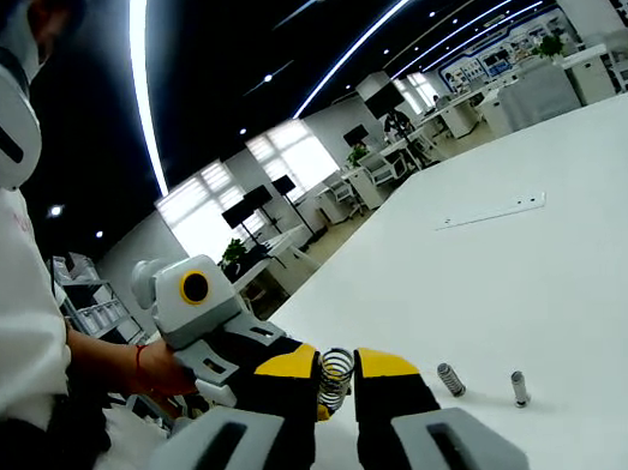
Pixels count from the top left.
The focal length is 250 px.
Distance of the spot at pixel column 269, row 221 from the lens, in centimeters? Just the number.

491.0

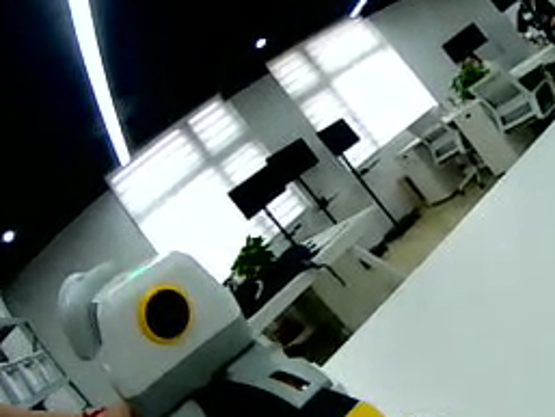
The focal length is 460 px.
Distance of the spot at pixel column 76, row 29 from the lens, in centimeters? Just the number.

235.1

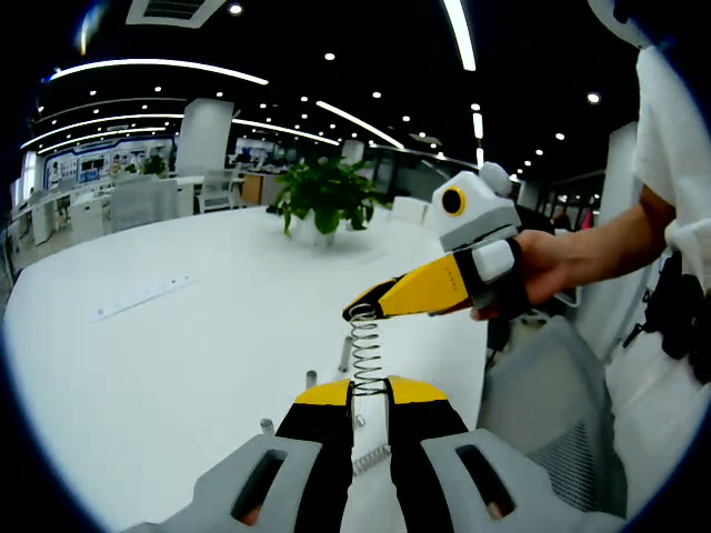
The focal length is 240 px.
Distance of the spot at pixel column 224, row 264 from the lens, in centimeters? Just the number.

52.6

